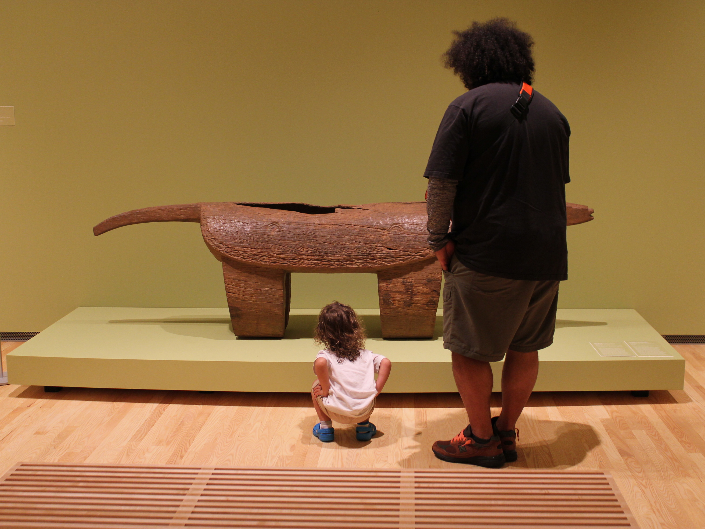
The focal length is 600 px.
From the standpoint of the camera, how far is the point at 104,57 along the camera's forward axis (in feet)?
12.1

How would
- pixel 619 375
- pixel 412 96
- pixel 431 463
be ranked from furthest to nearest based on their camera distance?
pixel 412 96 > pixel 619 375 > pixel 431 463

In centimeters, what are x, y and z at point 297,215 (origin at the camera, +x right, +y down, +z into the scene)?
(-28, -25, 312)

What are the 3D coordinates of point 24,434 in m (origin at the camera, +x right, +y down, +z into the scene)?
(-1.43, 0.74, 2.67)

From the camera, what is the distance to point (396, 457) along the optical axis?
7.90 ft

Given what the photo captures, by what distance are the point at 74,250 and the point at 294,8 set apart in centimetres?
207

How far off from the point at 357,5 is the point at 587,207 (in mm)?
1775

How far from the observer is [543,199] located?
201cm

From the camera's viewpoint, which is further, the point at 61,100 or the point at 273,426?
the point at 61,100

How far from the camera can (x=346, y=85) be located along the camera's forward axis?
367cm

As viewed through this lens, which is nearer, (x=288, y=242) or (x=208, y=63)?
(x=288, y=242)

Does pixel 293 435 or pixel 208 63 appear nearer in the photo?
pixel 293 435

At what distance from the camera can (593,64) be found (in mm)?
3566

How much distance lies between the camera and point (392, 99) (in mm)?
3661

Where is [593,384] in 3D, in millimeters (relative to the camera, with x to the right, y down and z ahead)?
(1158, 578, 2889)

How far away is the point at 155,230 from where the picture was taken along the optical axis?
12.8ft

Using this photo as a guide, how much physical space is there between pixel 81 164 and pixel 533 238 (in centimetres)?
299

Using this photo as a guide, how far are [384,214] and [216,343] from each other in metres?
1.10

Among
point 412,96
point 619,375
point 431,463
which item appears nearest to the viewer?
point 431,463

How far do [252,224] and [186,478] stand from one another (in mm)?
1386

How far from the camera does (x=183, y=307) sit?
4000 millimetres

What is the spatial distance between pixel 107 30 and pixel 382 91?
170cm

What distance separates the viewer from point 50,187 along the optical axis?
3846mm
